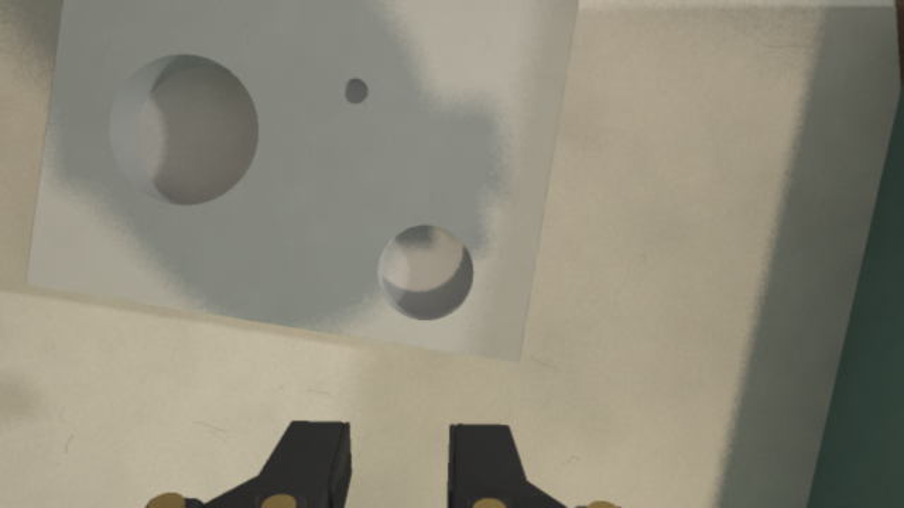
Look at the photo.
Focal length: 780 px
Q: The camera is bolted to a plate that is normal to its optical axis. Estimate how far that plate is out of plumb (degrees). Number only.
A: 87
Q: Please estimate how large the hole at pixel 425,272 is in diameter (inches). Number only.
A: 0.8
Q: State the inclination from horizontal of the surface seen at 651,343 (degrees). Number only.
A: 0
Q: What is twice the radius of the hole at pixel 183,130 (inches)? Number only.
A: 1.3
